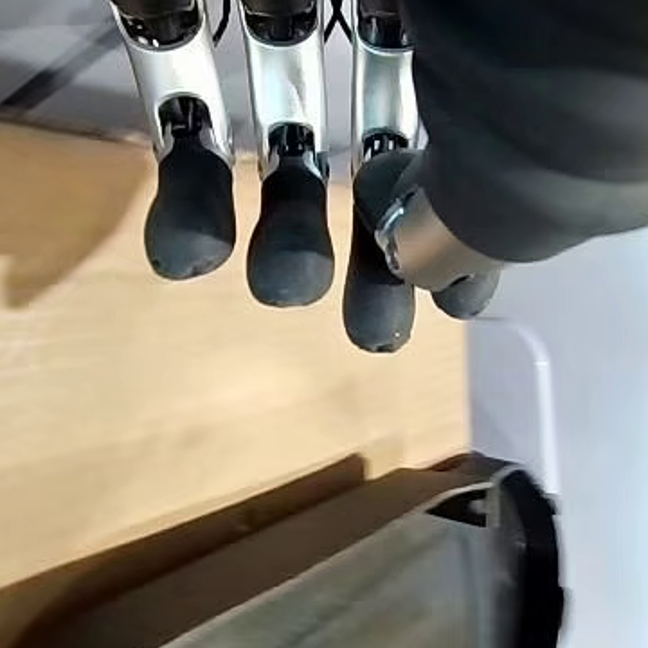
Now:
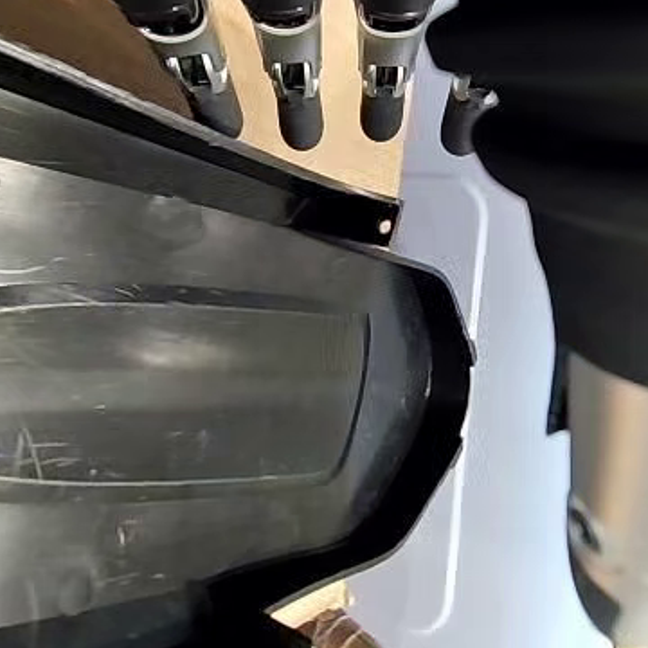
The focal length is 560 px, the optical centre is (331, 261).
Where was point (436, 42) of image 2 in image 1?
on the gripper
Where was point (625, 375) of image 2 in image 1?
on the gripper
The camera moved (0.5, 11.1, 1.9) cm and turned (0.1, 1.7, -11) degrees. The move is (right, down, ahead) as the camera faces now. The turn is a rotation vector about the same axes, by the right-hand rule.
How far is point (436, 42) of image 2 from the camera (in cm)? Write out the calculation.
In image 1: it moves with the camera, so can't triangulate
Depth by eye: about 6.6 cm
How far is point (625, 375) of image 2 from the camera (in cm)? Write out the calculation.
In image 1: it moves with the camera, so can't triangulate
Depth by eye: about 6.3 cm
